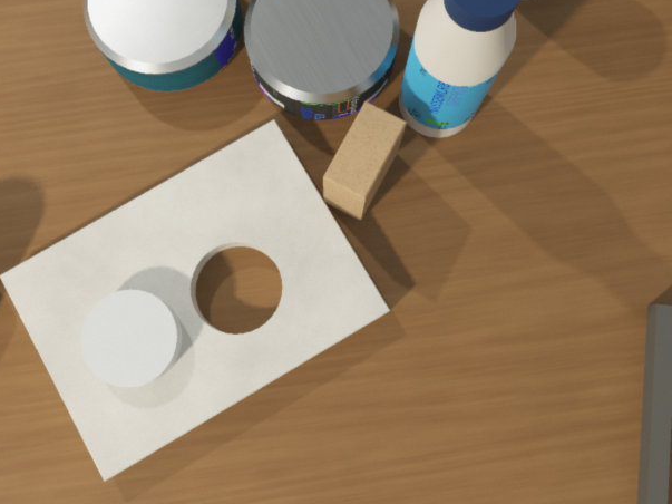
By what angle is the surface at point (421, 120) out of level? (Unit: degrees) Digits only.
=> 90
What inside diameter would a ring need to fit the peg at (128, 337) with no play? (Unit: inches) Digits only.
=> 2.0
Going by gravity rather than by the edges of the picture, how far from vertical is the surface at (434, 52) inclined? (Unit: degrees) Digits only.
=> 18
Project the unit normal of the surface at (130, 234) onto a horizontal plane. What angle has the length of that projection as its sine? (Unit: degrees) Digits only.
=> 0
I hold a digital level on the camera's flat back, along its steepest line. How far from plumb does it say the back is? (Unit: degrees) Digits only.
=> 82
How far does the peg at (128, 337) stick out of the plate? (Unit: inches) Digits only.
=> 0.5
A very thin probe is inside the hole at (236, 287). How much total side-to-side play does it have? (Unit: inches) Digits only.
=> 2.0
